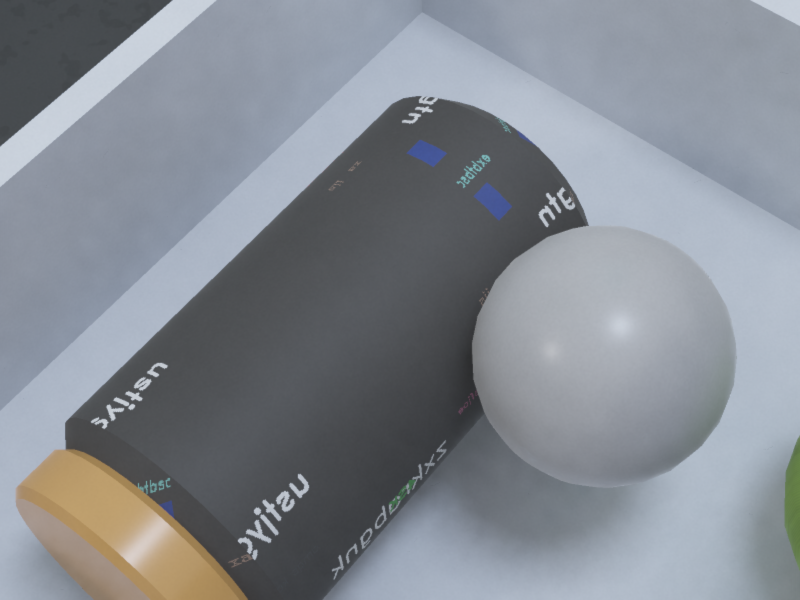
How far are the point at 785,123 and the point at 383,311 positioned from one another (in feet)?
0.429

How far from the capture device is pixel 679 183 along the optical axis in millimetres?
421

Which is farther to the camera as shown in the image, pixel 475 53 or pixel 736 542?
pixel 475 53

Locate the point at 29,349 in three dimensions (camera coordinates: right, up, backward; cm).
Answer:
(-9.7, -1.3, -38.4)

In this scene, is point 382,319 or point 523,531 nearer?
point 382,319

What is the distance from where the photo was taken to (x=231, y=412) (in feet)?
1.010

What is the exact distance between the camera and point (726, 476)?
1.221 feet

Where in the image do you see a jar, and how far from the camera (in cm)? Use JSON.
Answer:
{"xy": [303, 374], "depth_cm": 31.4}

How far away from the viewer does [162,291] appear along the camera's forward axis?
40.7cm

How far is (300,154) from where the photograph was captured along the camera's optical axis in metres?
0.431

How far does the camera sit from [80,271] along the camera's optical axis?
383 mm

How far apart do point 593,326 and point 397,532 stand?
0.099 meters

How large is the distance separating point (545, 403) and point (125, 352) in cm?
14.4

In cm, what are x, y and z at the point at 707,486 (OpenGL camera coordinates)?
(7.7, -4.7, -37.1)

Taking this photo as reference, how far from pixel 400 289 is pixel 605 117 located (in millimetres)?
135

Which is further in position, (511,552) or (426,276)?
(511,552)

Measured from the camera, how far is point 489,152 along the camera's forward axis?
13.48 inches

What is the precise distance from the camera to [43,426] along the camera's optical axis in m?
0.386
